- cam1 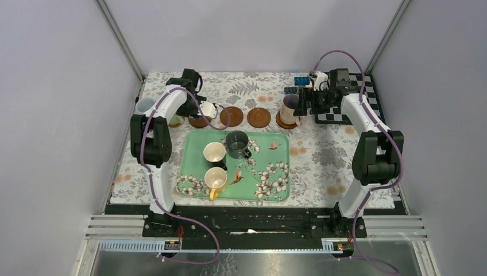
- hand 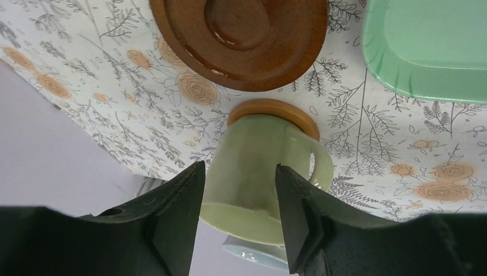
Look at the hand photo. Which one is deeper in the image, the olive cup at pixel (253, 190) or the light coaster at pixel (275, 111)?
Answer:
The light coaster.
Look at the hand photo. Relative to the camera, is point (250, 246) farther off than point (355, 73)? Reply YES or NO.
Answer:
YES.
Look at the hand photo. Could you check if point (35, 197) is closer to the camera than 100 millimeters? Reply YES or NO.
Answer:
NO.
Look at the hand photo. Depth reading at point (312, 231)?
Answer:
73 millimeters.
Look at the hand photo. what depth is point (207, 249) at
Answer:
427 millimeters.
